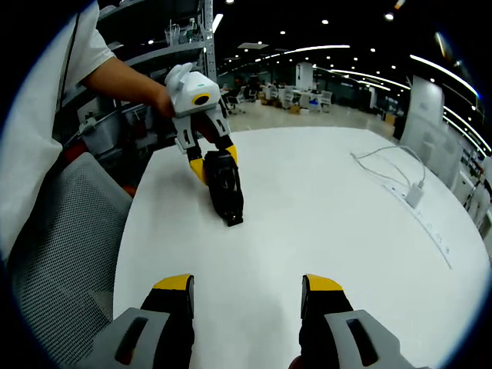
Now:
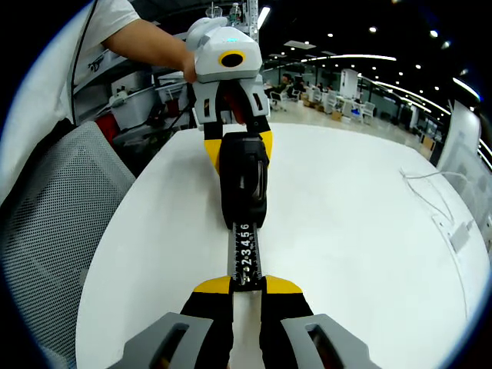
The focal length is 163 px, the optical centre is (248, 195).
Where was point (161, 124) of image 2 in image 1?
[133, 145]
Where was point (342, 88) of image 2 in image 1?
[298, 81]
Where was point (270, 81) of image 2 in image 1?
[227, 85]
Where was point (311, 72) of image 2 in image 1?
[266, 70]
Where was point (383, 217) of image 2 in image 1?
[332, 191]
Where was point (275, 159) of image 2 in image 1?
[241, 164]
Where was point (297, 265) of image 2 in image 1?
[270, 231]
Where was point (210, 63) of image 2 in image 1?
[186, 104]
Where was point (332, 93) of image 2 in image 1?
[288, 88]
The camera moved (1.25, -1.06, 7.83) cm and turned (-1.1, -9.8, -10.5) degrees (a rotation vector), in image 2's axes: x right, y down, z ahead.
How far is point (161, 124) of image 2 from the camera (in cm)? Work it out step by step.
Match in image 1: (133, 145)
Lens distortion: too large to triangulate
Depth: about 91.2 cm
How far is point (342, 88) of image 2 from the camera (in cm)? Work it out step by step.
Match in image 1: (298, 81)
Lens distortion: too large to triangulate
Depth: about 375.7 cm
